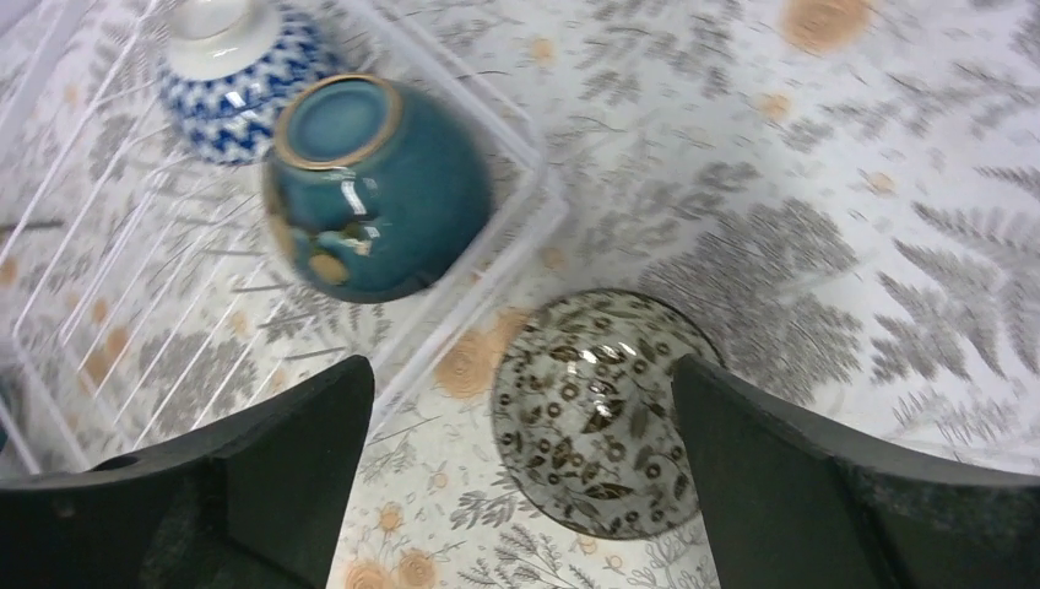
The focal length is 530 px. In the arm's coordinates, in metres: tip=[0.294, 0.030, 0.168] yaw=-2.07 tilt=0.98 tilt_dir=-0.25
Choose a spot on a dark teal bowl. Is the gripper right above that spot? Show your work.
Dark teal bowl: pixel (368, 184)
Spot straight below the gripper: (601, 352)
Error right in the image ≈ -0.091 m
Error up in the image ≈ 0.075 m
Image right, in the arm's axes = (cos(yaw), sin(yaw)) = (cos(-2.07), sin(-2.07)) = (-0.479, -0.878)
Image up, in the arm's axes = (-sin(yaw), cos(yaw)) = (0.878, -0.479)
Move = error right × image right + error up × image up = -0.091 × (-0.479, -0.878) + 0.075 × (0.878, -0.479) = (0.109, 0.044) m
New position = tip + move = (0.294, 0.030) + (0.109, 0.044) = (0.403, 0.074) m
Distance to move = √(0.109² + 0.044²) = 0.118 m
Lined up (within 0.02 m)? 0.118 ≥ 0.02, so no
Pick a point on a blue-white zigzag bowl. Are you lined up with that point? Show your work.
Blue-white zigzag bowl: pixel (233, 74)
Spot straight below the gripper: (601, 352)
Error right in the image ≈ -0.186 m
Error up in the image ≈ 0.148 m
Image right, in the arm's axes = (cos(yaw), sin(yaw)) = (cos(-2.07), sin(-2.07)) = (-0.479, -0.878)
Image up, in the arm's axes = (-sin(yaw), cos(yaw)) = (0.878, -0.479)
Move = error right × image right + error up × image up = -0.186 × (-0.479, -0.878) + 0.148 × (0.878, -0.479) = (0.219, 0.092) m
New position = tip + move = (0.294, 0.030) + (0.219, 0.092) = (0.513, 0.122) m
Distance to move = √(0.219² + 0.092²) = 0.238 m
Lined up (within 0.02 m)? 0.238 ≥ 0.02, so no
